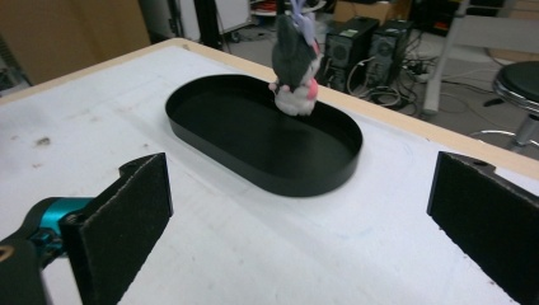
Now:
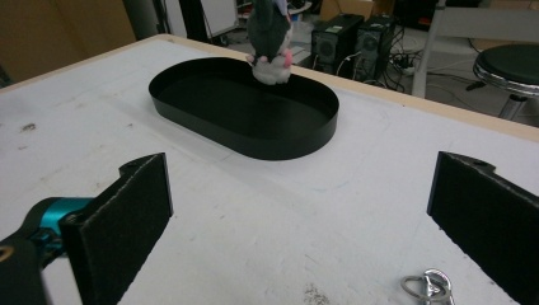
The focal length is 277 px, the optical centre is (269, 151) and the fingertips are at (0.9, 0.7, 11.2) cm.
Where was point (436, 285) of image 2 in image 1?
out of view
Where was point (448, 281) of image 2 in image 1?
out of view
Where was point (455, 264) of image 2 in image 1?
out of view
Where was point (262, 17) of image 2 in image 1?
[285, 45]
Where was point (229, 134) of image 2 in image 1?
[249, 167]
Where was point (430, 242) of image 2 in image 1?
out of view
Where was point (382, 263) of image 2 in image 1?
out of view
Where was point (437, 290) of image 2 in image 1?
out of view
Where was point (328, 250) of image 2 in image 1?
out of view
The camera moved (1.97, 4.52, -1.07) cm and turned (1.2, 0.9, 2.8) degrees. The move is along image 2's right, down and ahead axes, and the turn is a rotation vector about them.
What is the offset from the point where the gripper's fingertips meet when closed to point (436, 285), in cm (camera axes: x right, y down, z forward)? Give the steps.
Same point in image 1: out of view, so can't triangulate
Depth by eye ≈ 19.3 cm
Right of the camera ≈ 11.8 cm
Down from the camera ≈ 9.4 cm
From the fingertips = (right, down, depth) - fingertips = (11.8, 9.4, 19.3) - (0.9, 0.7, 11.2) = (10.9, 8.7, 8.1) cm
Between the fingers? no
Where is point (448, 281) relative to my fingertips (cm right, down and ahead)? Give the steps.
Same point in image 1: out of view, so can't triangulate
Depth by eye ≈ 19.3 cm
Right of the camera = (x - centre x) × depth / focal length = (448 - 269) × 19.3 / 277 = 12.5 cm
Down from the camera = (y - centre y) × depth / focal length = (281 - 151) × 19.3 / 277 = 9.1 cm
From the fingertips = (right, down, depth) - fingertips = (12.5, 9.1, 19.3) - (0.9, 0.7, 11.2) = (11.6, 8.4, 8.1) cm
Between the fingers? no
